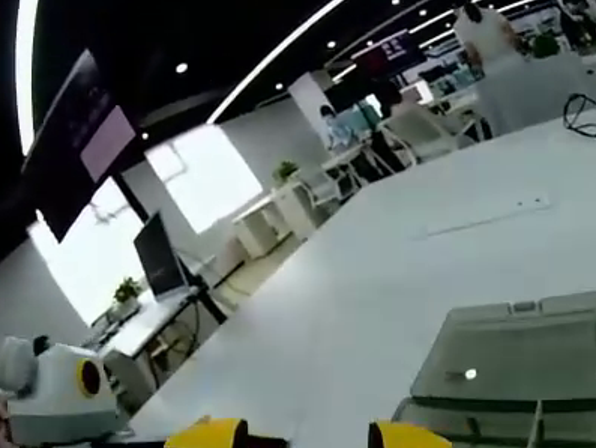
Operator: Please verify whether the lens is less than 400 centimetres from point (418,92).
Robot: yes
Operator: Please verify whether the lens is less than 310 centimetres from point (275,176).
Robot: no
Operator: Please verify whether the lens is less than 400 centimetres from point (383,96).
Robot: yes
Operator: Please verify whether the lens is less than 300 centimetres from point (457,45).
Robot: no
